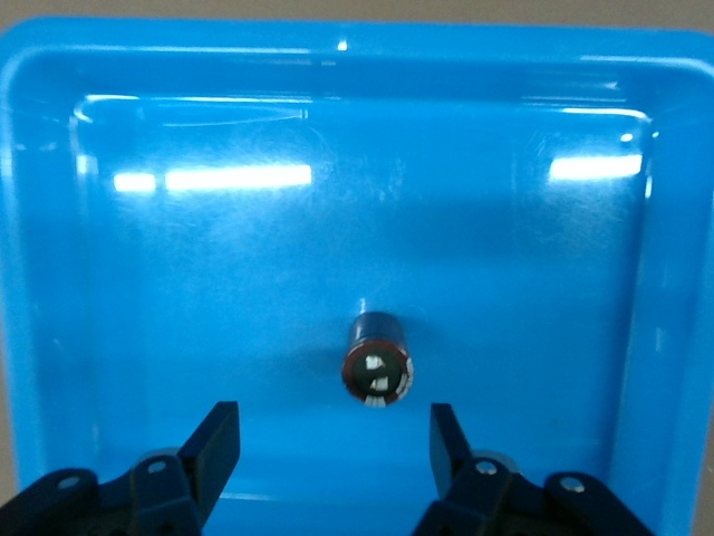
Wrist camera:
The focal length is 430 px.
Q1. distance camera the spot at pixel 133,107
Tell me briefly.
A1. About 20.8 cm from the camera.

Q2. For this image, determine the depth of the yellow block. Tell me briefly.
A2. I don't see any yellow block in this image.

